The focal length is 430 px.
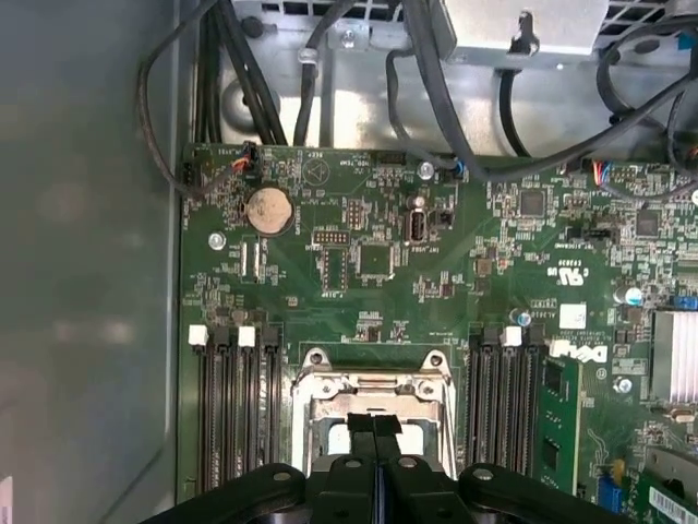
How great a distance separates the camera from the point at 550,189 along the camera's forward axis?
207mm

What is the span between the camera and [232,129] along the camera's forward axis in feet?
0.701

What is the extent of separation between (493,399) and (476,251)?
0.231 ft

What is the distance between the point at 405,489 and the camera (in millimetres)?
97

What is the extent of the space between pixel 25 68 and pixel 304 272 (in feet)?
0.417

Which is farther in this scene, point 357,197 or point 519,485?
point 357,197

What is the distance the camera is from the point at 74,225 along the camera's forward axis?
117 millimetres

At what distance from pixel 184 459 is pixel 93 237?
4.74 inches

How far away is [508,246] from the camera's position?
20.6cm

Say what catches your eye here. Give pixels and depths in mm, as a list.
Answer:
- green motherboard [371, 284]: 203 mm

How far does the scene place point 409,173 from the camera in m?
0.203

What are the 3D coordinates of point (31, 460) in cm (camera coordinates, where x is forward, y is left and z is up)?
(10.2, 7.6, -4.6)

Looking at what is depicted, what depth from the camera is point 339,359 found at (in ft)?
0.665

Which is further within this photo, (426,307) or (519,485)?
(426,307)

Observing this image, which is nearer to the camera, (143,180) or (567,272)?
(143,180)

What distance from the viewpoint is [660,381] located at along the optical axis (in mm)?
205

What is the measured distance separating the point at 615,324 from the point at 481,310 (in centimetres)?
6.8

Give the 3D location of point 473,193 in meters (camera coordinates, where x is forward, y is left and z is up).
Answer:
(0.205, -0.059, 0.035)
